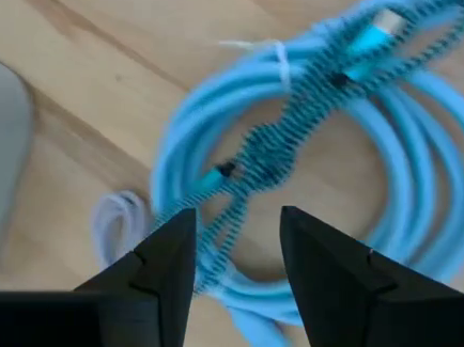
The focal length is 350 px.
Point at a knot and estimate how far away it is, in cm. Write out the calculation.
Position in the image: (269, 147)
Edge pixels: (254, 191), (279, 129)
Apparent size = sqrt((279 - 254)^2 + (191 - 129)^2) = 67 px
Physical size: about 2.6 cm
Distance from the camera = focal length * physical size / apparent size = 350 * 2.6 / 67 = 13.6 cm
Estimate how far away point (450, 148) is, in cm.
13.1
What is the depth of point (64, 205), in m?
0.209
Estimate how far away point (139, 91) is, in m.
0.171
